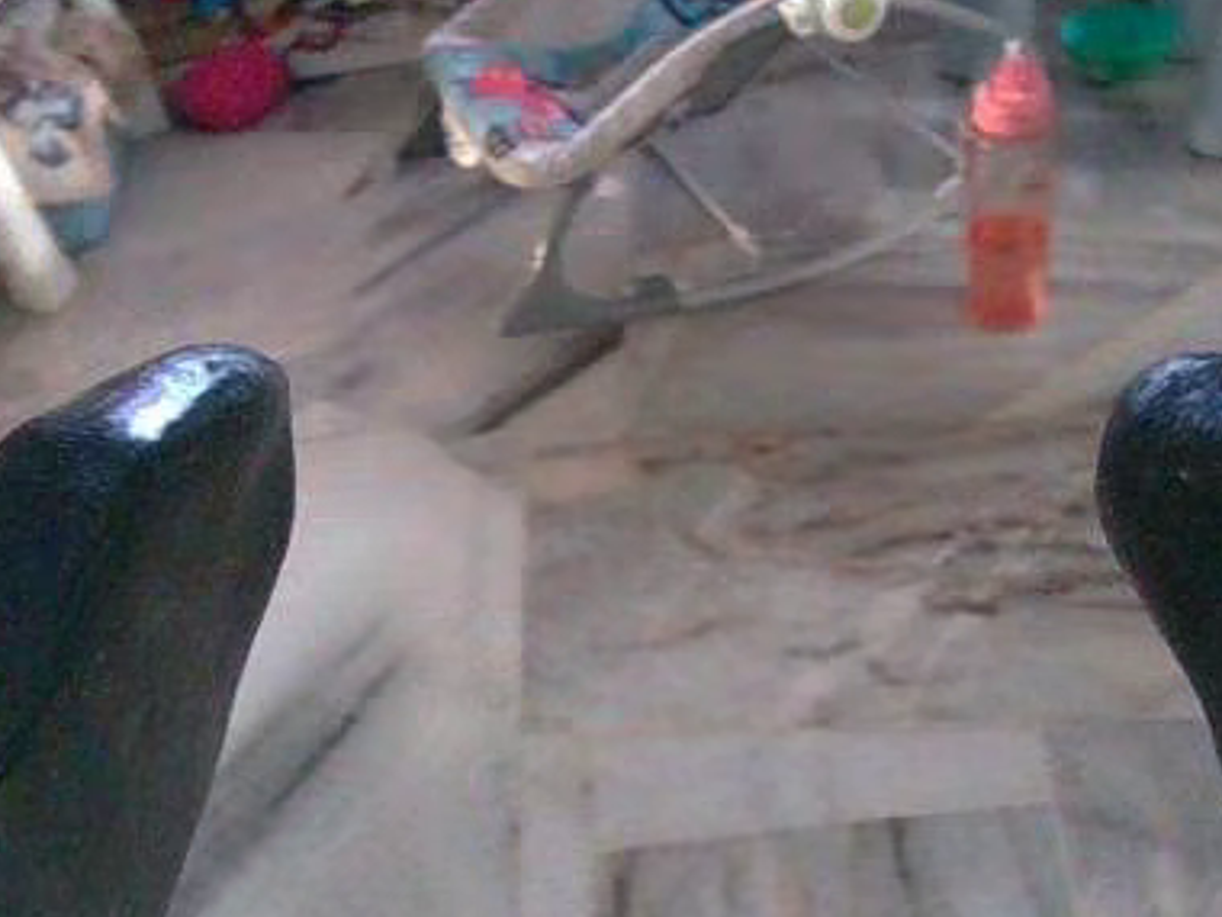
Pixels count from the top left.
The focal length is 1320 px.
is the bottle thinner than 0.2 m across
Reply YES or NO.
YES
How far back from the lens is the bottle?
Around 1.156 m
